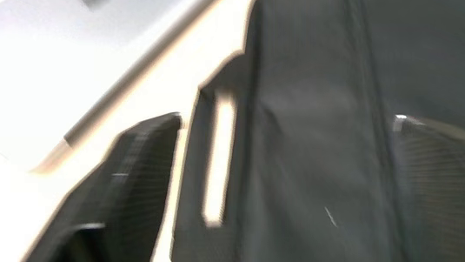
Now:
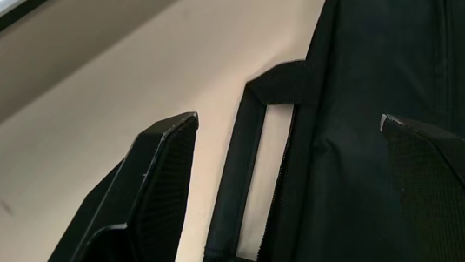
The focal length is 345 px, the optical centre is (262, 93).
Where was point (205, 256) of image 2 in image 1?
[175, 234]
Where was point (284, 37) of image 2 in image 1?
[225, 48]
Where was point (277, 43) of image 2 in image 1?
[219, 53]
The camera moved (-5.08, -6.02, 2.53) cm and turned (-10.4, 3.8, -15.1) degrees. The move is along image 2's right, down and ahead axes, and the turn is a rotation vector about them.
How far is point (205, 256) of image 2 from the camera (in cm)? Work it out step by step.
Match in image 1: (175, 234)
Lens distortion: small
Without the rotation = (175, 234) rotated by (10.4, -3.8, 15.1) degrees = (130, 139)
Shift in y = 139 - 256 = -117 px
Pixels from centre = 139 - 93 = 46 px
Depth = (focal length * move down - pixels from centre * move ahead) / shift = (345 * (-6.02) - 46 * 2.53) / (-117) = (-2076.9 - 116.38) / (-117) = -2193.28 / (-117) = 18.7 cm
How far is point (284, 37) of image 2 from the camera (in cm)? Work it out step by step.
Match in image 1: (225, 48)
Lens distortion: small
Without the rotation = (225, 48) rotated by (10.4, -3.8, 15.1) degrees = (222, -30)
Shift in y = -30 - 37 = -67 px
Pixels from centre = -30 - 93 = -123 px
Depth = (focal length * move down - pixels from centre * move ahead) / shift = (345 * (-6.02) - (-123) * 2.53) / (-67) = (-2076.9 - (-311.19)) / (-67) = -1765.71 / (-67) = 26.4 cm
